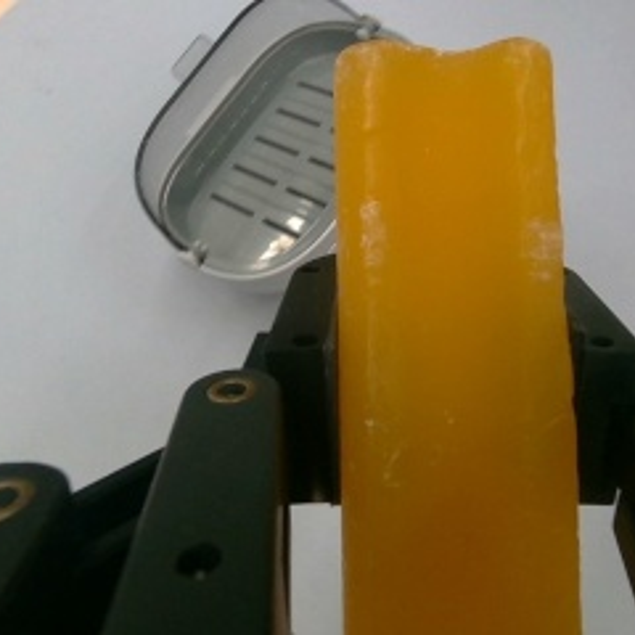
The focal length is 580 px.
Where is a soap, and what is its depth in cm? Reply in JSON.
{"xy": [453, 329], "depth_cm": 8.0}
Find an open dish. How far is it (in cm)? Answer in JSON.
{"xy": [247, 165], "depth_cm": 24.4}
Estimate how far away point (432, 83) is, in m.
0.086
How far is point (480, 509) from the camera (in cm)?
7.7
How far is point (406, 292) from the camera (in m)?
0.081
